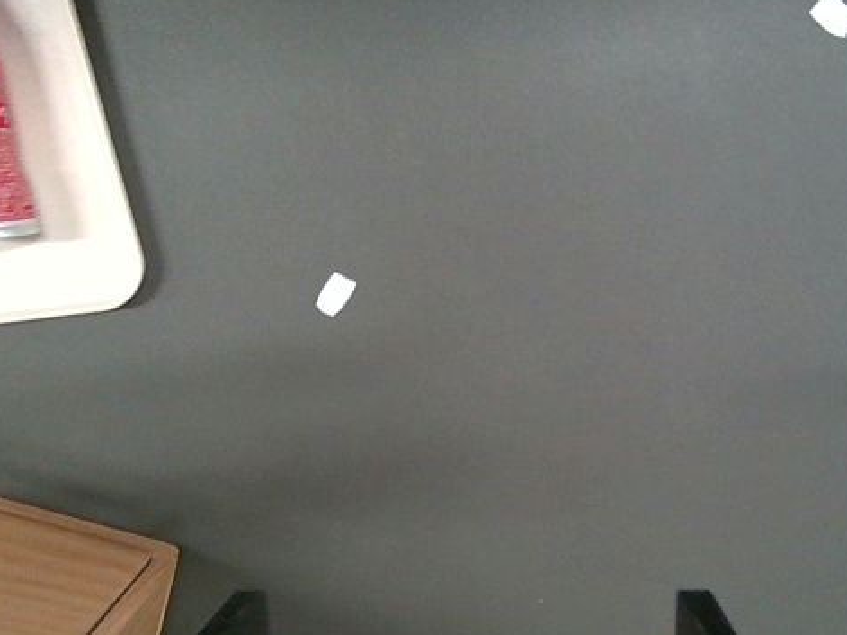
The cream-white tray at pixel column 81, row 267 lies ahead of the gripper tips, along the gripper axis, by 32.2 cm.
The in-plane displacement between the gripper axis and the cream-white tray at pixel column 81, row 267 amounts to 28.1 cm to the left and 8.0 cm up.
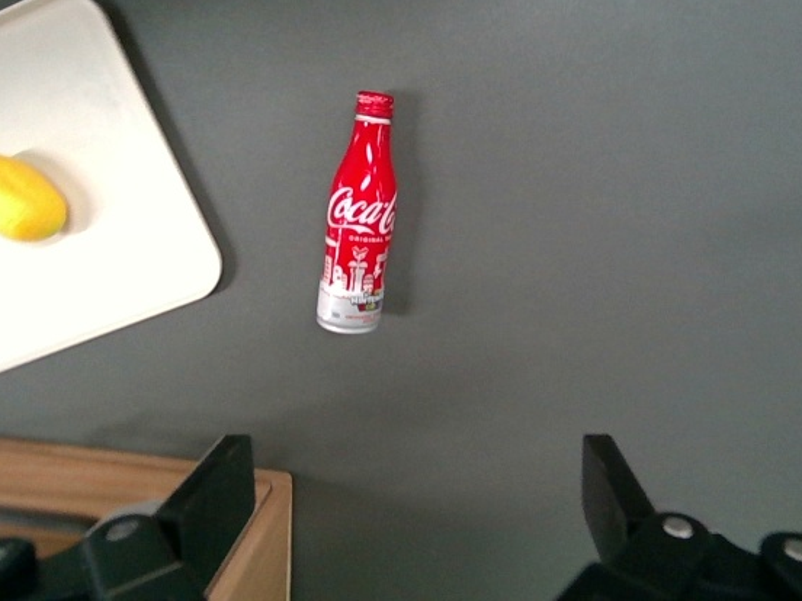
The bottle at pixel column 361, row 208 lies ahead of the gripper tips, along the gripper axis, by 27.1 cm.
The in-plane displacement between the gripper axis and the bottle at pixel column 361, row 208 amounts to 5.6 cm to the left and 5.3 cm up.
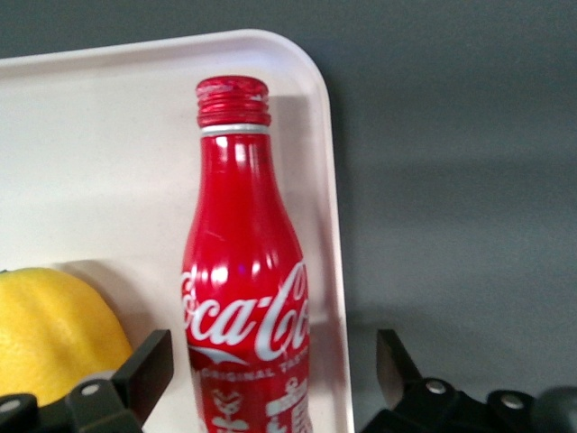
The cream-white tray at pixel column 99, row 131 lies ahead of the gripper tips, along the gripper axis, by 2.6 cm.
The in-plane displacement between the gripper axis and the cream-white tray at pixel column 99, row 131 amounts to 8.5 cm to the left and 9.3 cm up.
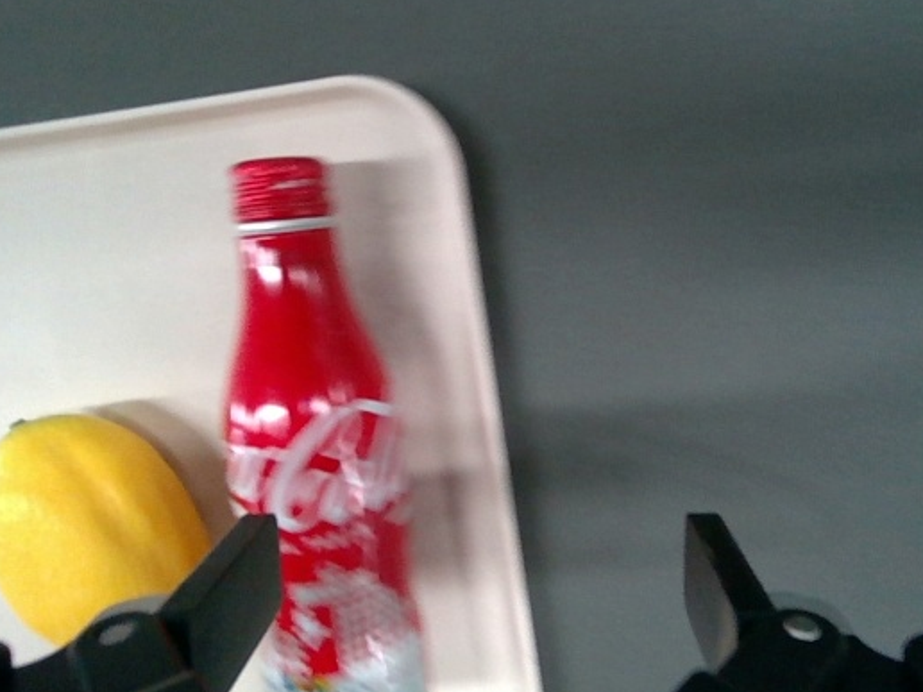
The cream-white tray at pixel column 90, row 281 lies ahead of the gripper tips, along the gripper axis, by 8.8 cm.
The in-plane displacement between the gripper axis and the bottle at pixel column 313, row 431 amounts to 4.5 cm to the left and 1.2 cm up.
